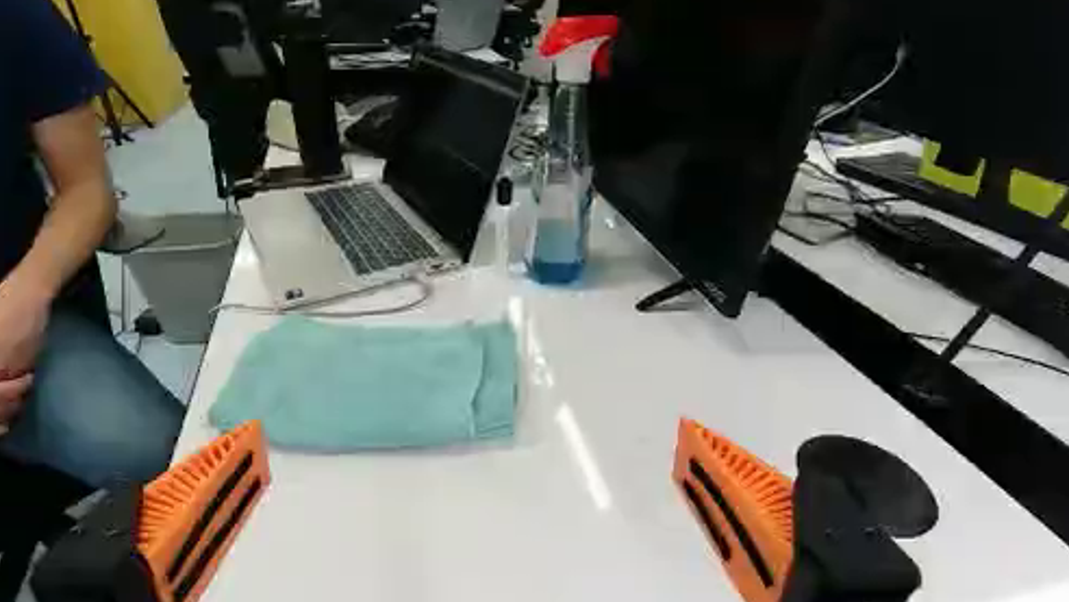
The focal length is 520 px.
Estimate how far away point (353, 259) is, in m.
0.615
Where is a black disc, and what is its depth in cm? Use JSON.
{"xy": [865, 483], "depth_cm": 37.0}
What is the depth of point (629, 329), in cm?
52.7
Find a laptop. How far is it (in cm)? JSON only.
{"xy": [381, 201], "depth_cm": 75.6}
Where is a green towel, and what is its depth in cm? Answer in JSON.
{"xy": [374, 385], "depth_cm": 42.8}
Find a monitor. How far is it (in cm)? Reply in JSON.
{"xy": [705, 92], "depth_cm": 46.8}
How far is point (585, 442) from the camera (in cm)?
40.0
